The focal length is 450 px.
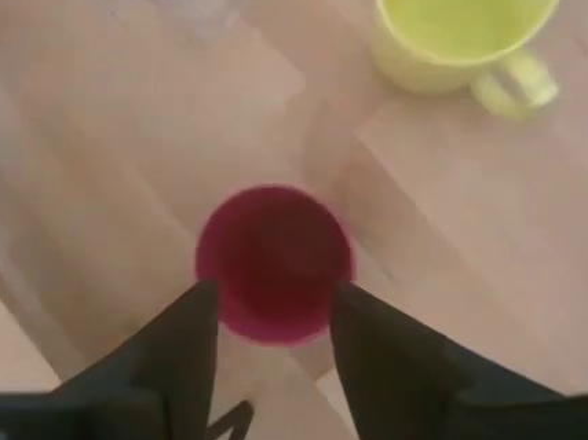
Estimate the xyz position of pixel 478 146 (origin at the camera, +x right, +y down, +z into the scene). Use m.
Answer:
(0.123, -0.050, 0.323)

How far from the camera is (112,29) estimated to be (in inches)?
13.70

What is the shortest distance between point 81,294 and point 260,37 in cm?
25.1

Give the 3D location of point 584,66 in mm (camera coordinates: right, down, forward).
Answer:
(184, -98, 314)

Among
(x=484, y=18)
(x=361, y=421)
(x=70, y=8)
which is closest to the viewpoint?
(x=361, y=421)

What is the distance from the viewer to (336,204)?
1.098ft

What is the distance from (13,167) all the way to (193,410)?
1.233ft

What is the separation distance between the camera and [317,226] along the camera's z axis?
0.718 ft

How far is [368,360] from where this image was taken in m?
0.09

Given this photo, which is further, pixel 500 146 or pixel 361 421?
pixel 500 146

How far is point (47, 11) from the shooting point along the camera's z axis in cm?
35.3

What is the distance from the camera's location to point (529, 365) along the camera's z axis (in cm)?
32.5

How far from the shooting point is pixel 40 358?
209 mm

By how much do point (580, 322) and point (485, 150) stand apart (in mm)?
130

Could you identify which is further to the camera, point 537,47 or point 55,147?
point 55,147

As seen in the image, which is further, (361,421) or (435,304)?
(435,304)

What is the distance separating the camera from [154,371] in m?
0.06

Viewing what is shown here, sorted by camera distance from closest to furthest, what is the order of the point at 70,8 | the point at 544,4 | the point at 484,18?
1. the point at 544,4
2. the point at 484,18
3. the point at 70,8

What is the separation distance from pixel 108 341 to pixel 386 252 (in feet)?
0.77

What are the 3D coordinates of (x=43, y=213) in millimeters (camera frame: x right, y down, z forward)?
(-213, -5, 360)

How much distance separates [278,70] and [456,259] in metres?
0.18

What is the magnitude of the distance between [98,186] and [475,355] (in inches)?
13.47

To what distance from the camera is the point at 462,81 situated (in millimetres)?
292
